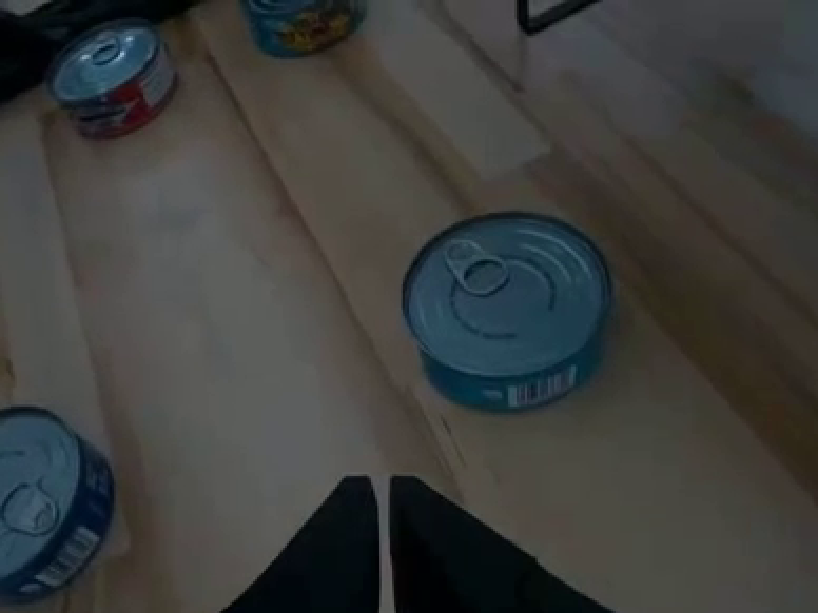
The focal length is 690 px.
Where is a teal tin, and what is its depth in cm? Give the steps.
Position in the image: (507, 306)
Edges: (403, 310), (610, 310)
Apparent size = 610 − 403 = 207 px
True size ≈ 8.3 cm
Depth = focal length × true size ÷ apparent size = 690 × 8.3 ÷ 207 = 27.7 cm
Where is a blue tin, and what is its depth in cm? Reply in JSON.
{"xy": [20, 502], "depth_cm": 29.8}
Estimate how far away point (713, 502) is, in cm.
25.2
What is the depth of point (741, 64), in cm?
35.6
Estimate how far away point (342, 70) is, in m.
0.443
